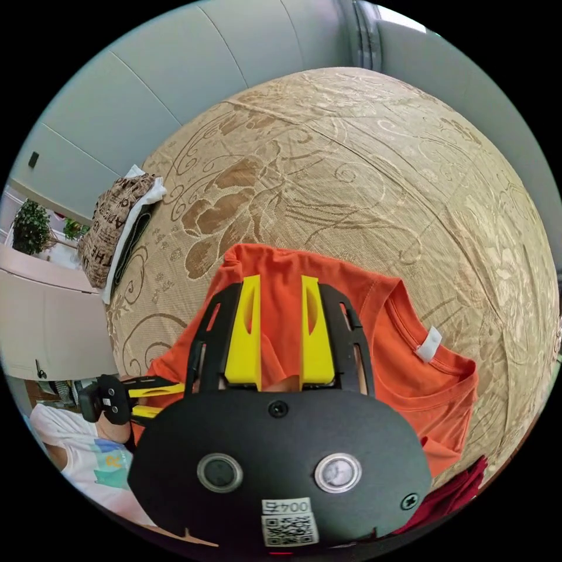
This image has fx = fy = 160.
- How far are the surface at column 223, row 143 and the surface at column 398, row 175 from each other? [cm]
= 47.5
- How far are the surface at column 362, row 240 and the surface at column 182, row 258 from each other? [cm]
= 35.4
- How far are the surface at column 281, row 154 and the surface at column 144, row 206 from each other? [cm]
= 40.9
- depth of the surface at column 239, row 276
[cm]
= 24.5
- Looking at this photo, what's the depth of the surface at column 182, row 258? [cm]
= 31.6
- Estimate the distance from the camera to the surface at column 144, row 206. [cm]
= 34.1
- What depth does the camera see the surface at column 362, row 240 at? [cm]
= 23.1
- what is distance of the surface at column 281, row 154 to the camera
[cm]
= 28.9
